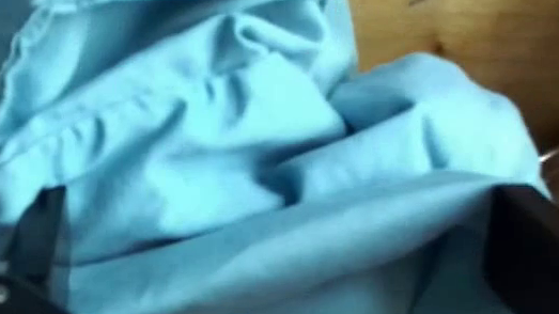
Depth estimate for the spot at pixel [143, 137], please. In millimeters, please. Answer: ~155 mm
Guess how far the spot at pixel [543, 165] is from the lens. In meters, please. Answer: ~0.263 m
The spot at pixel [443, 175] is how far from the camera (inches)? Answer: ~6.5 in
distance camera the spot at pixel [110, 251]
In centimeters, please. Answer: ~15.3 cm
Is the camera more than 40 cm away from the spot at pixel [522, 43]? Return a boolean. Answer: false
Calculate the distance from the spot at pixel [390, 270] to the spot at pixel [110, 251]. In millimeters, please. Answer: ~59 mm
